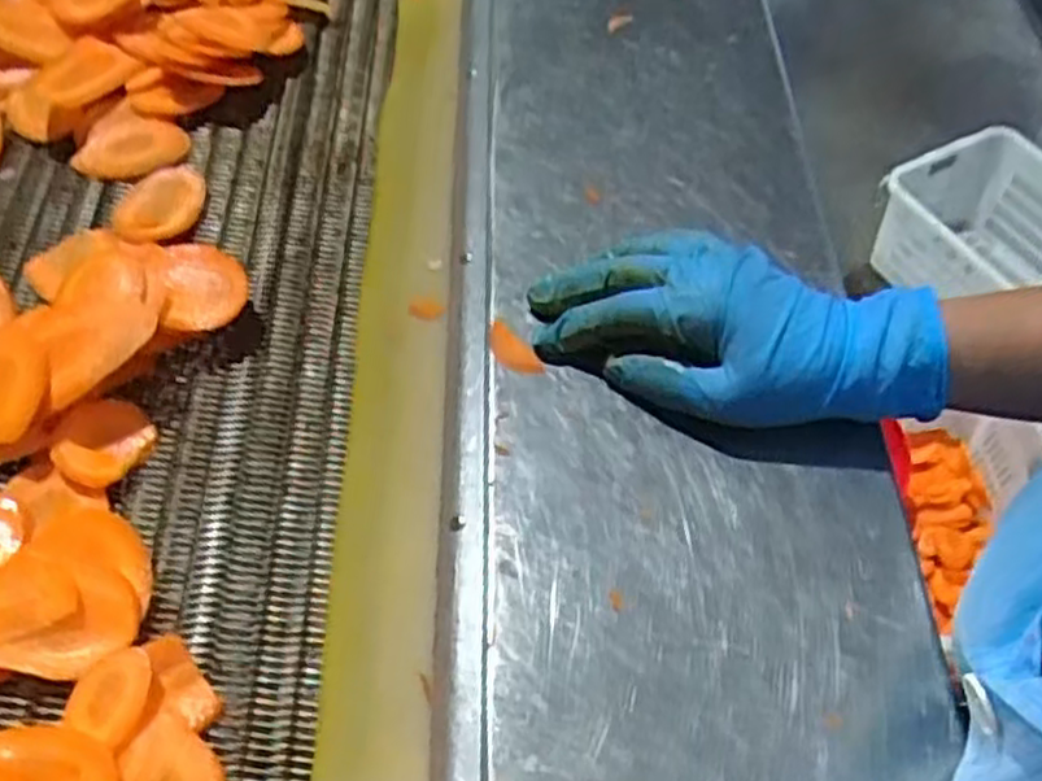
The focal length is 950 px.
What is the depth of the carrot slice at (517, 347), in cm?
46.8
